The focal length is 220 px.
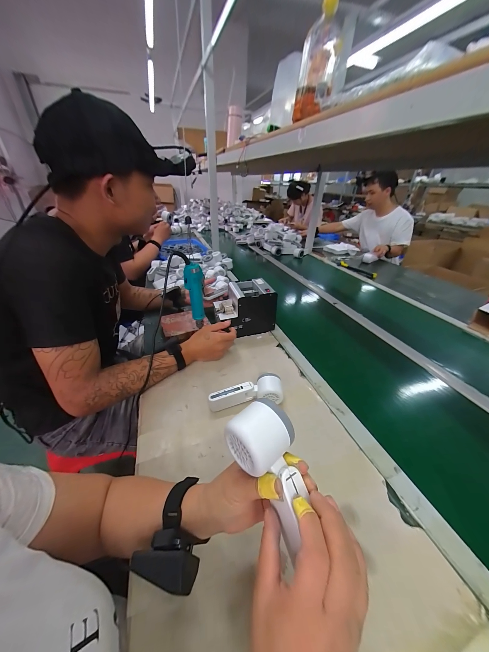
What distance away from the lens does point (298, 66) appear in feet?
1.75

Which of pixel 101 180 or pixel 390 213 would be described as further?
pixel 390 213

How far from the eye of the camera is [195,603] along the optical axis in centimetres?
26.6

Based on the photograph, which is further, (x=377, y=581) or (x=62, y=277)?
(x=62, y=277)

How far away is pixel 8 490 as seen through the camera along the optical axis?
0.20 metres

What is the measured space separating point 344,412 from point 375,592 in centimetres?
26.3

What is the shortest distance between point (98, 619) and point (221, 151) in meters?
1.32

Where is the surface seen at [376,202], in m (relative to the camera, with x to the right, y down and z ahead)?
(0.888, -0.829, 1.471)

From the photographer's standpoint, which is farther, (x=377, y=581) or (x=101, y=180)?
(x=101, y=180)

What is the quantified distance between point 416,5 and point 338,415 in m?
1.43

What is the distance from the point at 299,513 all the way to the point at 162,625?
0.795ft

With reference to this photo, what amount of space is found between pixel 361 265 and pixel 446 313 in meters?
0.56

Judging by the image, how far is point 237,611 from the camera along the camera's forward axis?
0.852ft

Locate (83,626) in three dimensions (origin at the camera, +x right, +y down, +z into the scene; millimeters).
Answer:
(-134, 251, 183)

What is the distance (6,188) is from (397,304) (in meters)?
2.75

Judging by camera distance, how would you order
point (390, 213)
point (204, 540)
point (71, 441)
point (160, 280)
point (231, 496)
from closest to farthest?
point (231, 496) < point (204, 540) < point (71, 441) < point (160, 280) < point (390, 213)

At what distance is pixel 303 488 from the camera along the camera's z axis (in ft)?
0.69

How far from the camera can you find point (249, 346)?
68.2 cm

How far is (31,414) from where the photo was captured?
536 millimetres

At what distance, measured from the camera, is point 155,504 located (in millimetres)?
279

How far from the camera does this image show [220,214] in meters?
2.11

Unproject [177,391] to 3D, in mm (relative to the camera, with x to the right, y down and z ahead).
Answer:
(-163, 158, 530)

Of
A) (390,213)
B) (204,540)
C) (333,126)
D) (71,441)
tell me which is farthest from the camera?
(390,213)
